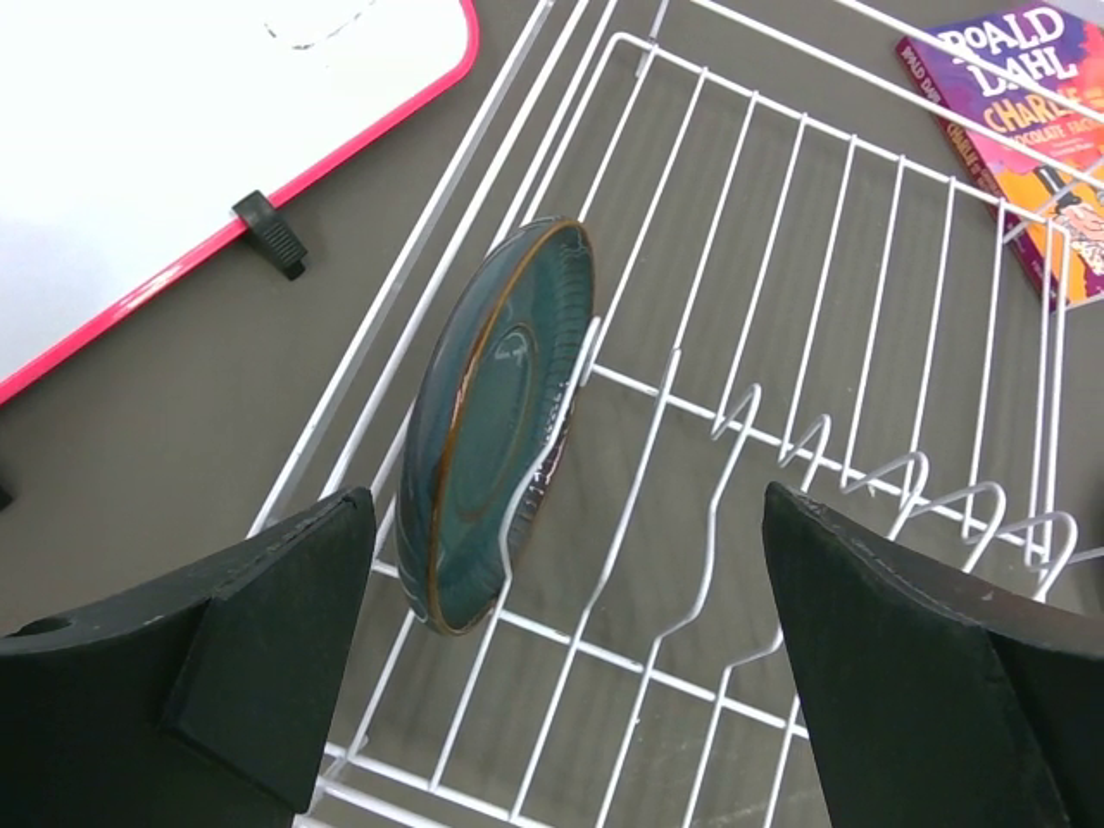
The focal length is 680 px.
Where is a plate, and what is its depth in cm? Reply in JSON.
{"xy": [461, 495], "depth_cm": 18.7}
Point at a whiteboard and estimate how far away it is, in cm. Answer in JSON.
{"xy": [150, 111], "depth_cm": 25.2}
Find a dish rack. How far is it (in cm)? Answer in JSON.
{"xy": [821, 323], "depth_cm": 34.4}
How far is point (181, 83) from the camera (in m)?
0.256
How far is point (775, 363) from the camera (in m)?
0.331
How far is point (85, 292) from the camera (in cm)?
25.0
